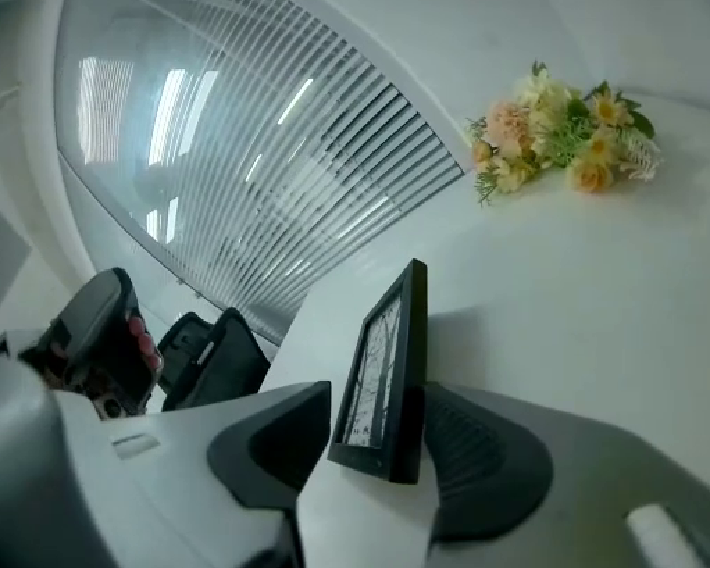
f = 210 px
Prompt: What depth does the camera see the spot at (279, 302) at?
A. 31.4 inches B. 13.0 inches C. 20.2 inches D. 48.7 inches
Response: A.

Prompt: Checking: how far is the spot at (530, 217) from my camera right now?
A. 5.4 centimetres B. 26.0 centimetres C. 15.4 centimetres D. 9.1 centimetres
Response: C.

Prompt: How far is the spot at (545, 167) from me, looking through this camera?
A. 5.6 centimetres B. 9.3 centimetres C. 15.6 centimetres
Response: C.

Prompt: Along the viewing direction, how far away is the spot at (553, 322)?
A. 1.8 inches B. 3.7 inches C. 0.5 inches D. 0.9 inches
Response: B.

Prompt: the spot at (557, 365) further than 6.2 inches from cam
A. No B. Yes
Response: A.

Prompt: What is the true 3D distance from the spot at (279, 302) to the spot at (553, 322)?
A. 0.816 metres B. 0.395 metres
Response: A.

